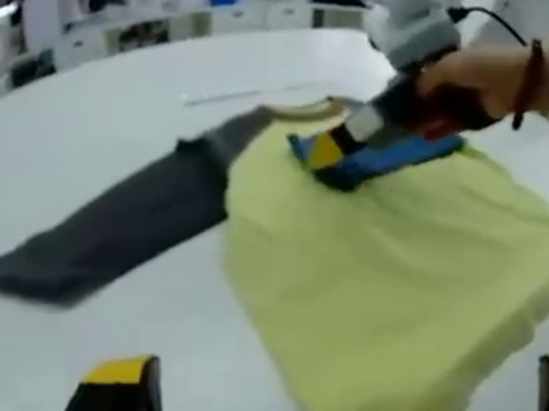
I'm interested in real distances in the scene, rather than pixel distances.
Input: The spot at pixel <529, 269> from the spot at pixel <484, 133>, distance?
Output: A string stretched from the spot at pixel <529, 269> to the spot at pixel <484, 133> would measure 303 mm.
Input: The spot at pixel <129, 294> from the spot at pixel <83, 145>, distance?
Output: A string stretched from the spot at pixel <129, 294> to the spot at pixel <83, 145> would measure 292 mm.
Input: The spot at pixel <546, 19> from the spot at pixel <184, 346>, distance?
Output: A string stretched from the spot at pixel <546, 19> to the spot at pixel <184, 346> would measure 5052 mm.
